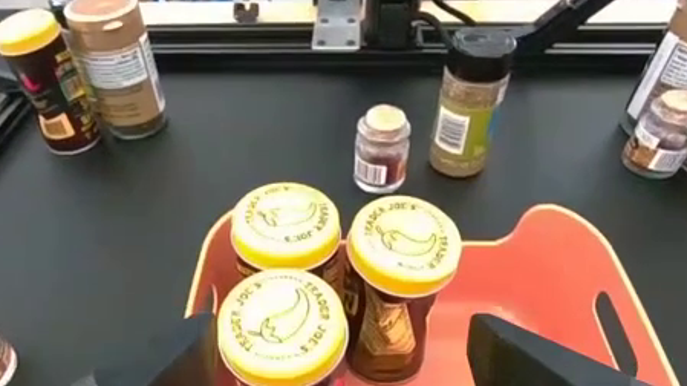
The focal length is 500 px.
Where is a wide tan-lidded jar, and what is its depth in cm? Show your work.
Location: (107, 42)
Edges: (86, 73), (151, 56)
Size in the image = √((151 - 86)² + (73 - 56)²) = 67 px
Physical size ≈ 5.5 cm
Depth = focal length × physical size / size in the image = 500 × 5.5 / 67 = 41.0 cm
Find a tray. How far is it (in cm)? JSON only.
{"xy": [524, 291], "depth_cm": 29.4}
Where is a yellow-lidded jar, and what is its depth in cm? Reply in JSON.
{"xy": [404, 235], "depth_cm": 21.9}
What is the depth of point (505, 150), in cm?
42.3
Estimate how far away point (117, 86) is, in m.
0.419
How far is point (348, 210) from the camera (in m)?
0.383
